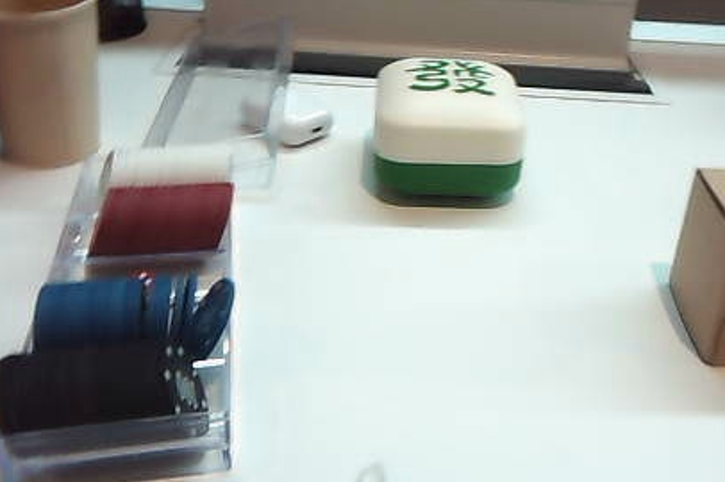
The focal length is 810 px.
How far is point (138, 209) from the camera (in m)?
0.373
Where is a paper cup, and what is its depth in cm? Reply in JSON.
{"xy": [31, 22], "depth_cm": 42.6}
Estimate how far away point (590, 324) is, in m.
0.379
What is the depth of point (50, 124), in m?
0.461
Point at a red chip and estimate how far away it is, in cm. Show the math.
Pixel: (165, 218)
Edge pixels: (99, 222), (227, 216)
Size in pixels = sqrt((227 - 99)^2 + (222 - 216)^2) = 128 px
Physical size: about 5.7 cm
Distance from the camera = focal length * physical size / size in pixels = 810 * 5.7 / 128 = 36.1 cm
